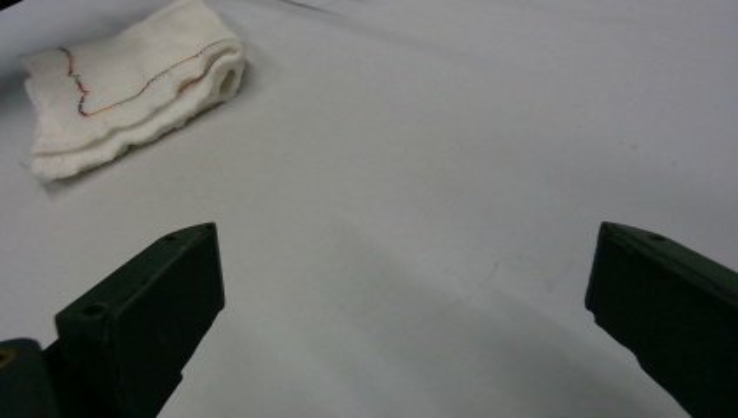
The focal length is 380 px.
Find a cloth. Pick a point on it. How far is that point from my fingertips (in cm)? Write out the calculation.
Where the fingertips would meet: pixel (398, 231), depth ≈ 11.2 cm
Cloth: pixel (131, 82), depth ≈ 24.2 cm
Forward = object depth - fingertip depth = 24.2 - 11.2 = 13.0 cm
Right of the fingertips ≈ -16.2 cm
Down from the fingertips ≈ -8.8 cm
Distance = √(forward² + right² + down²) = √(13.0² + (-16.2)² + (-8.8)²) = 22.6 cm
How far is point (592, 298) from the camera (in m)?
0.09
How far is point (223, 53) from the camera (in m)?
0.23
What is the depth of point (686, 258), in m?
0.07
